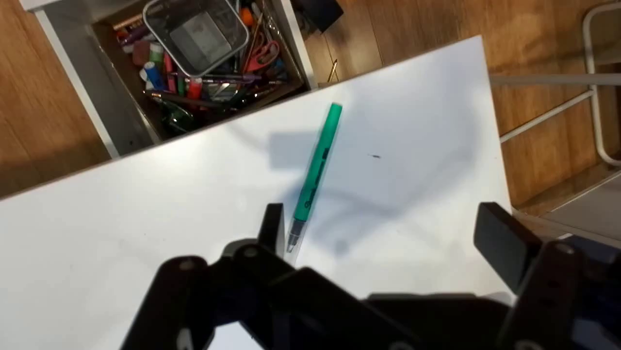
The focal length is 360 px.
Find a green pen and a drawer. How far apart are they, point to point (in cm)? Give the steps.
Green pen: at (320, 156), depth ≈ 27.1 cm
Drawer: at (68, 16), depth ≈ 49.3 cm
Gap in the image plane ≈ 40.1 cm
Depth gap = 49.3 − 27.1 = 22.2 cm
Straight-line distance = √(gap in the image plane² + depth gap²) = √(40.1² + 22.2²) = 45.8 cm
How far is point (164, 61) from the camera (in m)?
0.544
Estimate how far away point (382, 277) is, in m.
0.313
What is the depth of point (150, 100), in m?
0.554
